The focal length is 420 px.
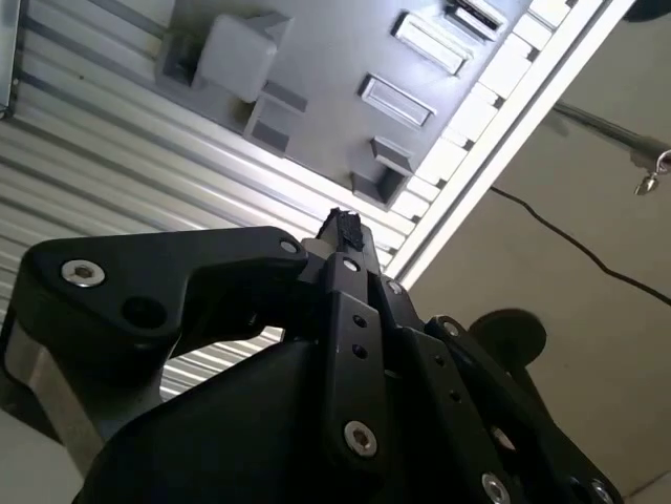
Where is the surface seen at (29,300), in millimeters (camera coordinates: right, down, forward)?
(-48, 8, 65)

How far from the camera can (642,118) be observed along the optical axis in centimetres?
112.8

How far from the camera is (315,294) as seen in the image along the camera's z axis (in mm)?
109

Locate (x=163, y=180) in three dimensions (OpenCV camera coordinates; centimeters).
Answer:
(-15.0, -6.2, 36.1)

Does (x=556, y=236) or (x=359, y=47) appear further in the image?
(x=556, y=236)

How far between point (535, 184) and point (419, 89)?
1058 millimetres

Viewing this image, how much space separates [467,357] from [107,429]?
0.08m

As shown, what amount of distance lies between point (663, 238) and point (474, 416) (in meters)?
1.64

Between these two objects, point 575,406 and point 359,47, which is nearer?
point 359,47

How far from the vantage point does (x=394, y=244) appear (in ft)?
1.31

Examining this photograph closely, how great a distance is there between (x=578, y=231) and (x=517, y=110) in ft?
3.85

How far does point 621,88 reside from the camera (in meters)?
1.08

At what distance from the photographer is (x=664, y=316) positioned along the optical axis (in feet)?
5.02

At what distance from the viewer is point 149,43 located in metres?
0.30

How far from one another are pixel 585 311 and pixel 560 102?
1138mm

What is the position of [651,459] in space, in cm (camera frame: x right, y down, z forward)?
(157.5, 103.4, 204.3)

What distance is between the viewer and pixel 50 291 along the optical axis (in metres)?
0.06

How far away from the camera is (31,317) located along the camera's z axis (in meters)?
0.07

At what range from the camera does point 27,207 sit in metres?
0.37

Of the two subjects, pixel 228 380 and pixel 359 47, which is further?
pixel 359 47

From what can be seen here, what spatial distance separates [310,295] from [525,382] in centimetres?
153.0

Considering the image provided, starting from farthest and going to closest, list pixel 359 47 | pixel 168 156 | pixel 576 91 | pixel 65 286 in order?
pixel 576 91 > pixel 168 156 > pixel 359 47 > pixel 65 286

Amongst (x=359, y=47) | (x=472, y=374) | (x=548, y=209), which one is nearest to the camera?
(x=472, y=374)
